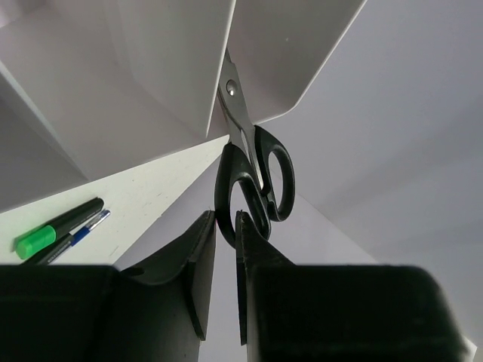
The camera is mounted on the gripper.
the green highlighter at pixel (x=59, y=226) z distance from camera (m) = 0.320
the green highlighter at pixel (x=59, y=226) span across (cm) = 2.2
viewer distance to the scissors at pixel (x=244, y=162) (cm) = 15.7
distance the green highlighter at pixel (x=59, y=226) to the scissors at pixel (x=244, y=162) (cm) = 26.2
